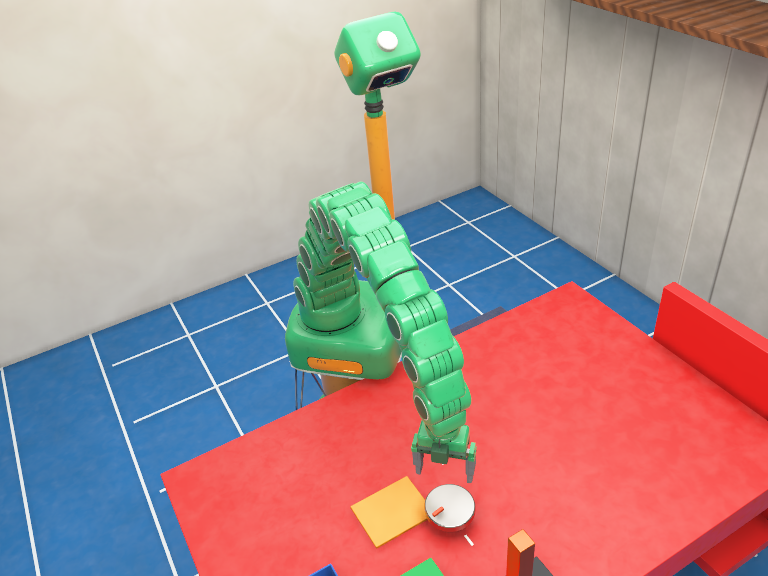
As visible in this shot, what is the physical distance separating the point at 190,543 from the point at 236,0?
7.281 feet

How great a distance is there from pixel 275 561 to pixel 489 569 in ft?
1.472

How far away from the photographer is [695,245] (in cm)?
281.7

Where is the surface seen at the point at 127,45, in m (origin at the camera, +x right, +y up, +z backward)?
(-1.019, 0.963, -2.732)

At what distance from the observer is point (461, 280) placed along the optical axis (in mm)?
3383

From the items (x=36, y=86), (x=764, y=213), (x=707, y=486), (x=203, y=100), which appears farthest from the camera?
(x=203, y=100)

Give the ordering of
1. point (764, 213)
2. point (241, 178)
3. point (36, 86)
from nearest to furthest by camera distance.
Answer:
point (764, 213)
point (36, 86)
point (241, 178)

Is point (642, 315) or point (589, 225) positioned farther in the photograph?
point (589, 225)

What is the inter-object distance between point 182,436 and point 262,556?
138.4cm

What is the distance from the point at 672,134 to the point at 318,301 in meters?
1.722

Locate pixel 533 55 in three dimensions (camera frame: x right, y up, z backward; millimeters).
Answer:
(708, 1101, -3257)

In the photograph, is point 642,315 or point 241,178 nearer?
point 642,315

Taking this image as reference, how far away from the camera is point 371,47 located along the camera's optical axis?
142.0 cm

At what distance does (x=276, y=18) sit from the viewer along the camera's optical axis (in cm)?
297.8

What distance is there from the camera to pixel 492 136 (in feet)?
12.463

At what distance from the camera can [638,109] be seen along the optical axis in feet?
9.240

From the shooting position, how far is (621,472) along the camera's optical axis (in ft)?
5.122

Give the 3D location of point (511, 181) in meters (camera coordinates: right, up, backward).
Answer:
(0.704, 0.588, -3.798)

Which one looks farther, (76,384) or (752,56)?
(76,384)

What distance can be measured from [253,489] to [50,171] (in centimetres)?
187.8

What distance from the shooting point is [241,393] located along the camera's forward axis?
2903 millimetres

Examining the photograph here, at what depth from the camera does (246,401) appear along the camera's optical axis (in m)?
2.864

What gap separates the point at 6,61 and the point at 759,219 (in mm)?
2832
